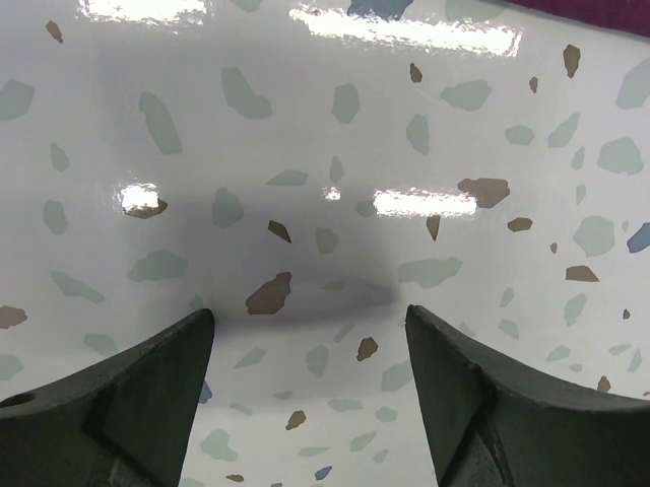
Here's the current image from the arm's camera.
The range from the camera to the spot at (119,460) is 8.0 cm.
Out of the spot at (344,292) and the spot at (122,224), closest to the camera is the spot at (122,224).
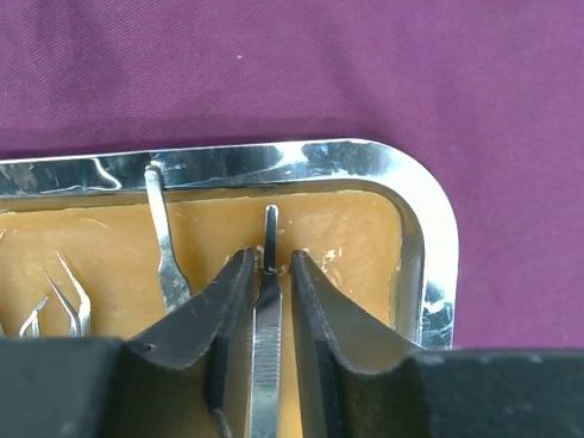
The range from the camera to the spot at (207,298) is 10.2 cm.
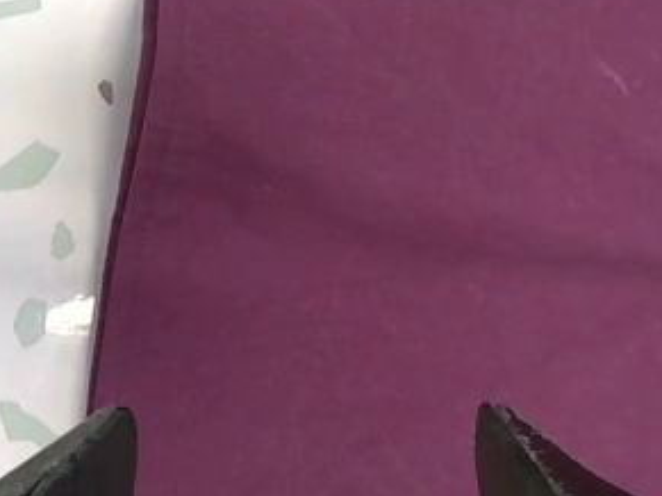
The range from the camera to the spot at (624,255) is 25.4 cm.
